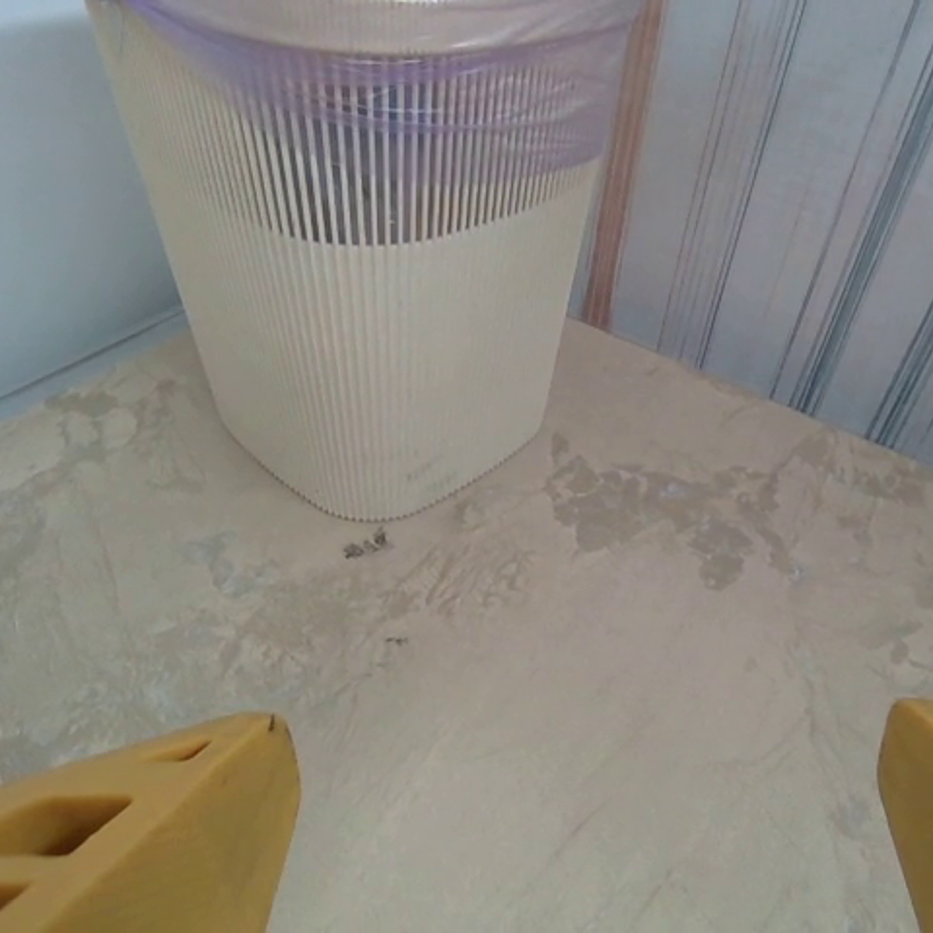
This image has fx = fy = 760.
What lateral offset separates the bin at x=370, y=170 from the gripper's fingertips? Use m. Something like 0.088 m to the left.
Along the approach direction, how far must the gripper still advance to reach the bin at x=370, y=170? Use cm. Around 26.4 cm to go.
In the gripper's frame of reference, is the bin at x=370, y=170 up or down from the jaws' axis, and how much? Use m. Move the gripper 0.043 m up.
